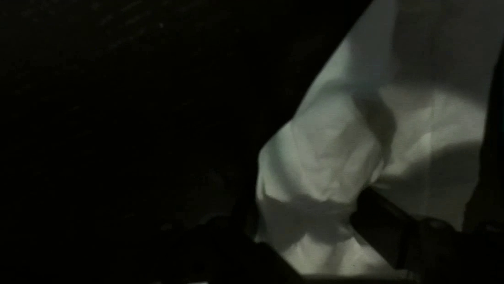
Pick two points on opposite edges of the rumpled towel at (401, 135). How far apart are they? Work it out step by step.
Physical span ≈ 7.5 cm
Opposite edges: (296, 113), (478, 152)
Apparent span = √((478 − 296)² + (152 − 113)²) = 186 px
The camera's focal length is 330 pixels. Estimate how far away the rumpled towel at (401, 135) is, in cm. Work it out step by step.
Distance = focal length × physical span ÷ apparent span = 330 × 7.5 ÷ 186 = 13.3 cm
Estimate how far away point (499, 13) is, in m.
0.104
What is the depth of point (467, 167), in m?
0.137
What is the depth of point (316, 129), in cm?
12.7
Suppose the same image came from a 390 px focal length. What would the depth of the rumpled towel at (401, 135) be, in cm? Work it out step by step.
Distance = focal length × physical span ÷ apparent span = 390 × 7.5 ÷ 186 = 15.7 cm
